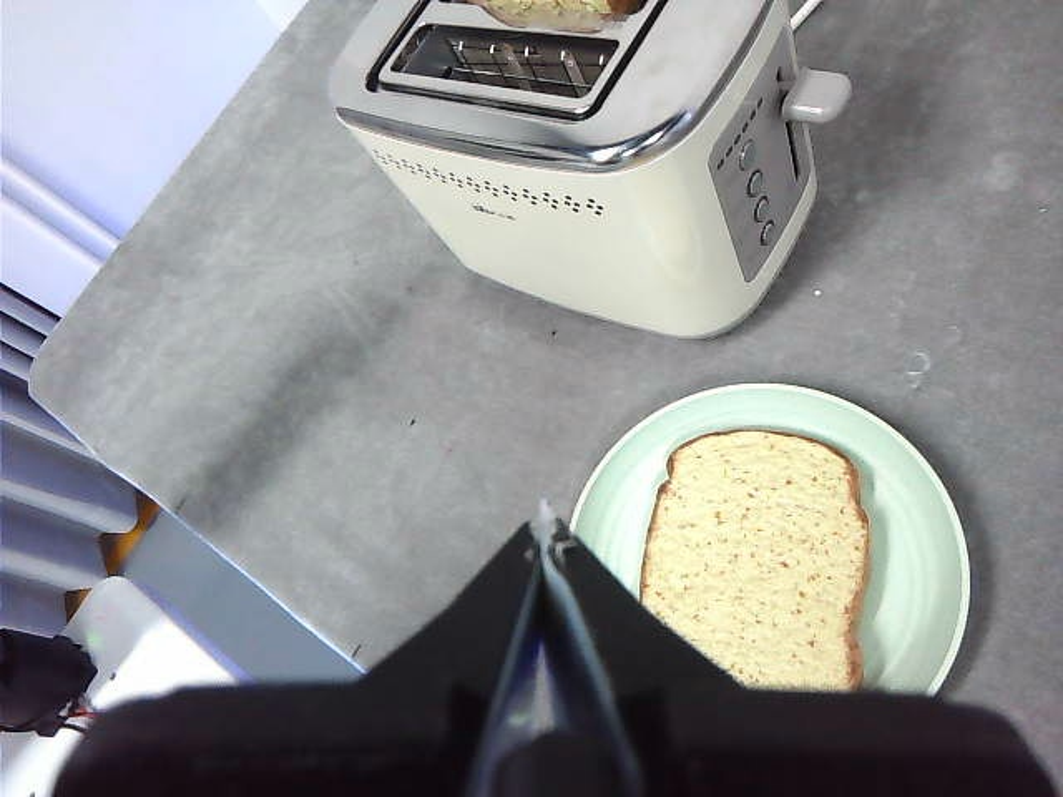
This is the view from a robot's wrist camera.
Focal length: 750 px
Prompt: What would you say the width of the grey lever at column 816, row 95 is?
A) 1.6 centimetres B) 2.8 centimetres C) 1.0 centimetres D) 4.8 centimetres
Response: B) 2.8 centimetres

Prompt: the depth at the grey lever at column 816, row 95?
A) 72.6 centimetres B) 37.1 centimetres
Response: B) 37.1 centimetres

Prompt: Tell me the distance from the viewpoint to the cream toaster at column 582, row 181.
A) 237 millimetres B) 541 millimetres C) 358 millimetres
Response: C) 358 millimetres

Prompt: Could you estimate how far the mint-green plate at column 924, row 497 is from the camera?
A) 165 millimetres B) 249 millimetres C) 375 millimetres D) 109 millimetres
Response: C) 375 millimetres

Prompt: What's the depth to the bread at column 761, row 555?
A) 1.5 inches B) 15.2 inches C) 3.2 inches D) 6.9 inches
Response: B) 15.2 inches

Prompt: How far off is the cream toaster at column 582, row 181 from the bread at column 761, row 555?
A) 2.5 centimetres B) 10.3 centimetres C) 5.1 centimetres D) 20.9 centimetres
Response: D) 20.9 centimetres

